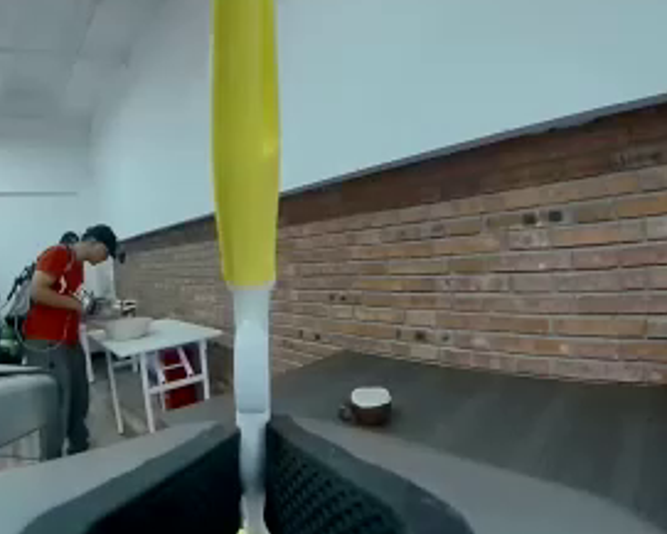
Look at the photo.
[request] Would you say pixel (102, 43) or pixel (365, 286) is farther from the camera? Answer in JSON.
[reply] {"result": "pixel (102, 43)"}
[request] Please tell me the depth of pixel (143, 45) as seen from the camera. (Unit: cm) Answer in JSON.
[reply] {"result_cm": 229}
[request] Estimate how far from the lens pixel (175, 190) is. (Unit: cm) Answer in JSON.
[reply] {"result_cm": 208}
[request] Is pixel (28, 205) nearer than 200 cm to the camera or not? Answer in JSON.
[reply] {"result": false}
